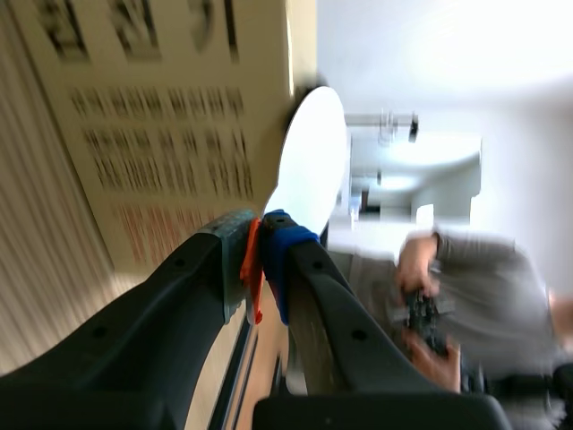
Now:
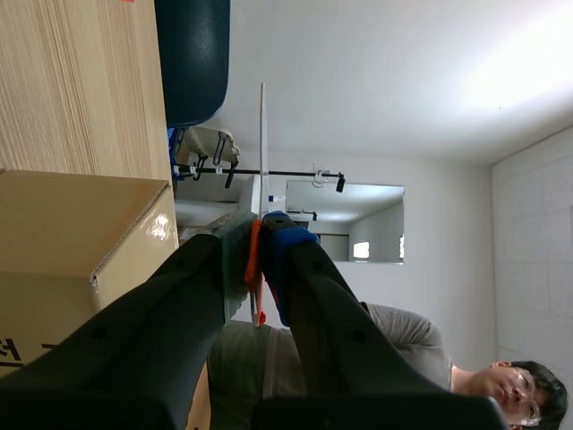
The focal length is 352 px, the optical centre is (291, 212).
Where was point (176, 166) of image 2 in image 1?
hidden
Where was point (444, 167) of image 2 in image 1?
[527, 122]
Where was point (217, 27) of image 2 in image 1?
out of view
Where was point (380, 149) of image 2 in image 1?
[452, 102]
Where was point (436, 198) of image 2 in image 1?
[516, 156]
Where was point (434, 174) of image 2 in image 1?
[515, 129]
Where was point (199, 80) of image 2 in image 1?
out of view
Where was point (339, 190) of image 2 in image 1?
[412, 139]
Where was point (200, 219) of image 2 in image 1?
hidden
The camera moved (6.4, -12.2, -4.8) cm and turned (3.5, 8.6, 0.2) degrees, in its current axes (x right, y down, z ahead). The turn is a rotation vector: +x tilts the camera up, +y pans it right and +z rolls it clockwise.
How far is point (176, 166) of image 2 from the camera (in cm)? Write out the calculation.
In image 1: hidden, so can't triangulate
Depth ≈ 187.8 cm
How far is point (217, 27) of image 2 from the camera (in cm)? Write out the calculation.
In image 1: out of view, so can't triangulate
Depth ≈ 52.3 cm
